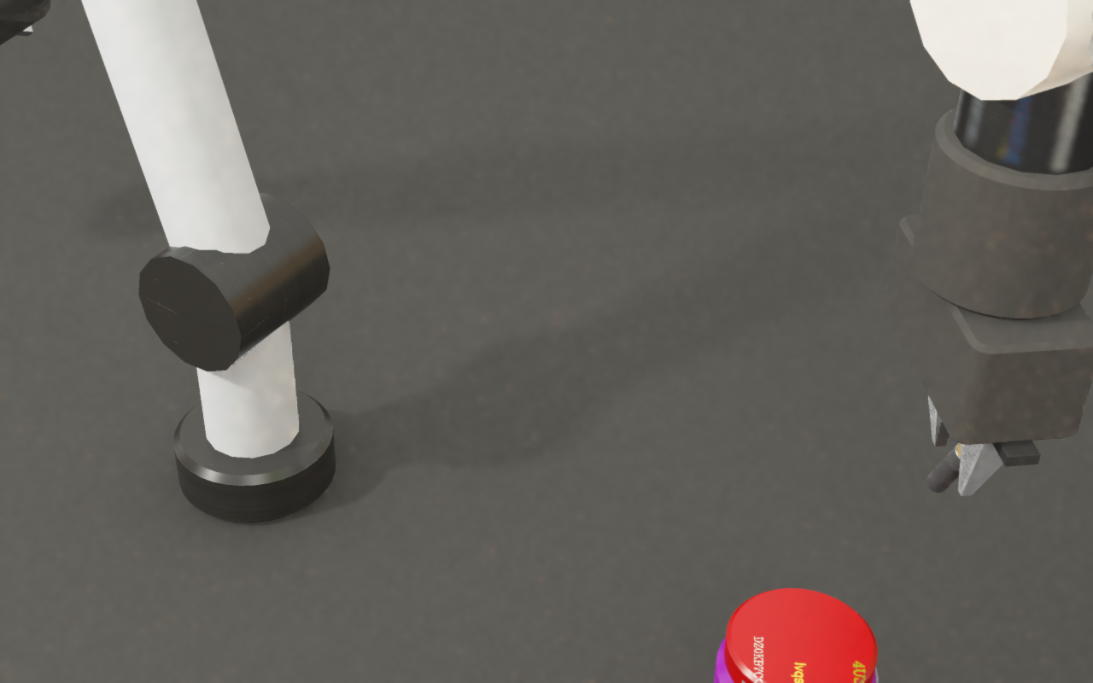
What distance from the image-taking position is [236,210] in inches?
31.39

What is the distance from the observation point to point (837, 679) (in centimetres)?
66.2

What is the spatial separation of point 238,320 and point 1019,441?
0.383 meters

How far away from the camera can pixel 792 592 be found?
703mm

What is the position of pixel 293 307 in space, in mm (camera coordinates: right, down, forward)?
(-135, -18, 834)

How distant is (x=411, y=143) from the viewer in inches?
48.86

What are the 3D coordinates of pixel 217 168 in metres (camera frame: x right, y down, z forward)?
(-0.165, -0.086, 0.785)

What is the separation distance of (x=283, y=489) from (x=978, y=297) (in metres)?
0.410

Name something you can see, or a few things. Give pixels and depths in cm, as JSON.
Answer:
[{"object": "battery", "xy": [945, 471], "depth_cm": 73.1}]

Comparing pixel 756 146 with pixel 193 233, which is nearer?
pixel 193 233

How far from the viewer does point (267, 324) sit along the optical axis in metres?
0.818

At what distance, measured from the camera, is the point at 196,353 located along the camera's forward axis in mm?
825

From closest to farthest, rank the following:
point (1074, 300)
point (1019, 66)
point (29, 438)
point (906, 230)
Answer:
1. point (1019, 66)
2. point (1074, 300)
3. point (906, 230)
4. point (29, 438)

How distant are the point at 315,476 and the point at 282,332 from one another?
0.301ft

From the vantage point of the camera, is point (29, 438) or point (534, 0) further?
point (534, 0)

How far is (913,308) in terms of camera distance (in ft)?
2.274

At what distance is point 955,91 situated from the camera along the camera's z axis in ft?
4.370

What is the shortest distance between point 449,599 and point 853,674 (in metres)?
0.252
